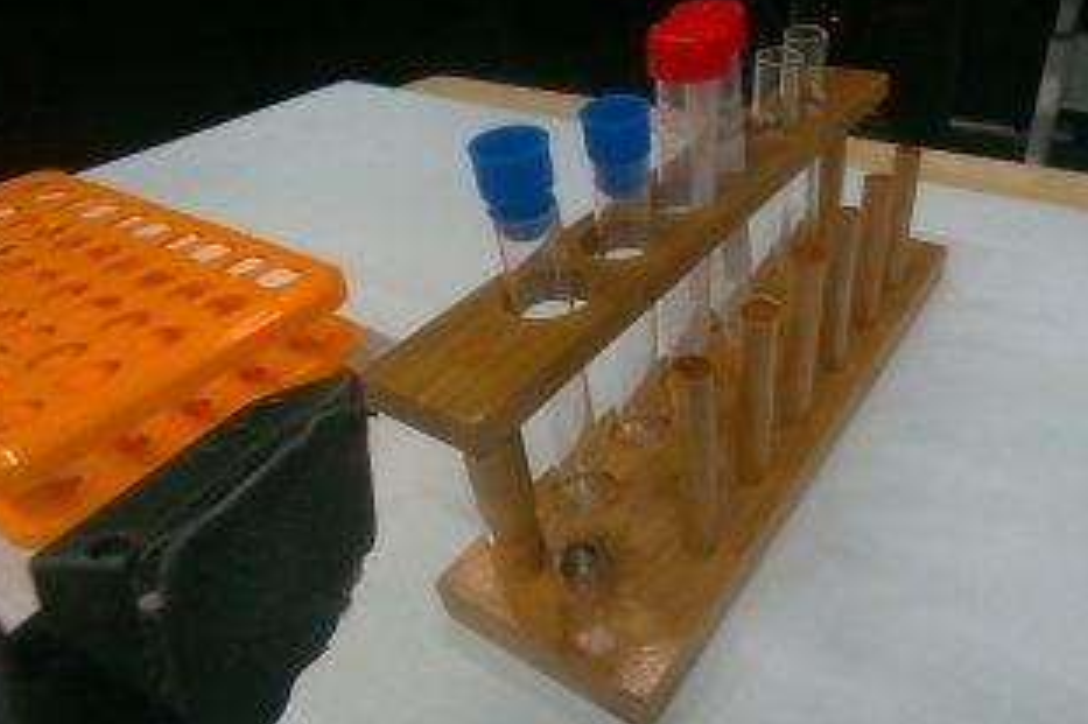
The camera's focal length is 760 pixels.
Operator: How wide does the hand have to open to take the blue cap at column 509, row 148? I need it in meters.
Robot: My estimate is 0.015 meters.
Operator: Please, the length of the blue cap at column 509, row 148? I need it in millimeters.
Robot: Best guess, 26 millimeters.
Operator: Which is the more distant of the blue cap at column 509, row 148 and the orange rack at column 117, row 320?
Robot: The orange rack is the more distant one.
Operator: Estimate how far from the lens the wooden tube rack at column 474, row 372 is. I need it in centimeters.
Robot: Looks like 15.6 centimeters.
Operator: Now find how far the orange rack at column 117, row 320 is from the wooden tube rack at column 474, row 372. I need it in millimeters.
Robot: Best guess: 183 millimeters.
